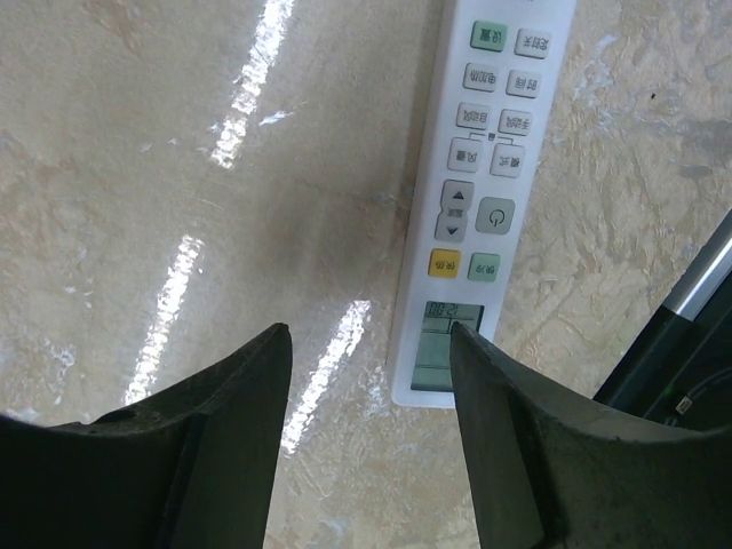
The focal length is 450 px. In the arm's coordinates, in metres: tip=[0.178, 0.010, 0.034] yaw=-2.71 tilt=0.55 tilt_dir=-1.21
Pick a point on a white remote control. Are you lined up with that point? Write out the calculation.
White remote control: at (501, 46)
Spot straight below the gripper: (368, 303)
Error right in the image ≈ 0.040 m
Error up in the image ≈ 0.089 m
Image right, in the arm's axes = (cos(yaw), sin(yaw)) = (cos(-2.71), sin(-2.71)) = (-0.908, -0.418)
Image up, in the arm's axes = (-sin(yaw), cos(yaw)) = (0.418, -0.908)
Move = error right × image right + error up × image up = 0.040 × (-0.908, -0.418) + 0.089 × (0.418, -0.908) = (0.001, -0.098) m
Target = tip + move = (0.178, 0.010) + (0.001, -0.098) = (0.179, -0.088) m
Distance to move = √(0.001² + (-0.098)²) = 0.098 m
Lined up (within 0.02 m)? 0.098 ≥ 0.02, so no
